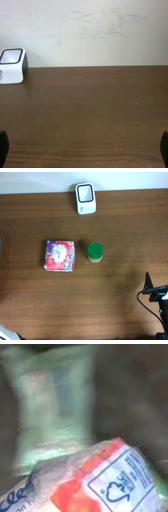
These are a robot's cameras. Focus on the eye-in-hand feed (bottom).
How far off is the spot at pixel (21, 368) from whoever took this picture (metres)? Just the number.
0.363
What's the camera's distance to the spot at pixel (97, 403) (metres)? Just the number.
0.395
Camera-to-green packet seen at (55, 395) range (metres)? Just the number.
0.353
How far apart, point to point, are the green packet seen at (55, 395) and the spot at pixel (140, 429) (metres)? Just the number.
0.101
